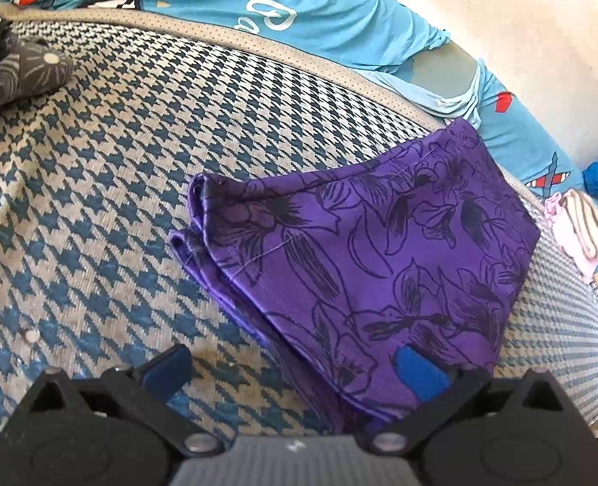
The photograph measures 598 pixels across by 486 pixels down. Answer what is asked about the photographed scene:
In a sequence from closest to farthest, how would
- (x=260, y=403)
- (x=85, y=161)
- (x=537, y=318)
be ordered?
(x=260, y=403), (x=85, y=161), (x=537, y=318)

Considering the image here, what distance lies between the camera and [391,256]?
248 millimetres

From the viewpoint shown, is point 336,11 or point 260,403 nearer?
point 260,403

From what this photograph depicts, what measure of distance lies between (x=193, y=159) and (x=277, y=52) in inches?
10.62

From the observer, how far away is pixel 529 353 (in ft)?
0.952

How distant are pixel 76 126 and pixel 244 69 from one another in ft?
0.718

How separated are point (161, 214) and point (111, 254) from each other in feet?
0.146

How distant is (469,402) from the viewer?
0.224 feet

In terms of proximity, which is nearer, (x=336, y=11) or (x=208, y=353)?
(x=208, y=353)

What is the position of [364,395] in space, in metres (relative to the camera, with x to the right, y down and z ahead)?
(0.037, 0.083, 0.159)

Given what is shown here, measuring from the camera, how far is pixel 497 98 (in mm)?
506

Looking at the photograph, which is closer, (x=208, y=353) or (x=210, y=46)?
(x=208, y=353)

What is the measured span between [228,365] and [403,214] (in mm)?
201

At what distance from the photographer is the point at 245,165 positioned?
255mm

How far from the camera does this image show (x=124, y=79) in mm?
252

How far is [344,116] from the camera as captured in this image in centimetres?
37.5

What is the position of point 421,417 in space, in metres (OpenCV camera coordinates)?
(0.029, 0.040, 0.063)

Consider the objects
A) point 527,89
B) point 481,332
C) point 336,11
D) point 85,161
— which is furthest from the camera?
point 527,89

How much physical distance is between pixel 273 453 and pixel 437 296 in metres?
0.225

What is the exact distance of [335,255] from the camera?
0.220 m

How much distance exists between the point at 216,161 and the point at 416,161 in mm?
206

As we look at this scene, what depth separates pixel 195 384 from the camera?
0.463 ft

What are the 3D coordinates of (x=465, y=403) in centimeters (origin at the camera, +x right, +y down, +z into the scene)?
(4.3, 4.0, 6.7)
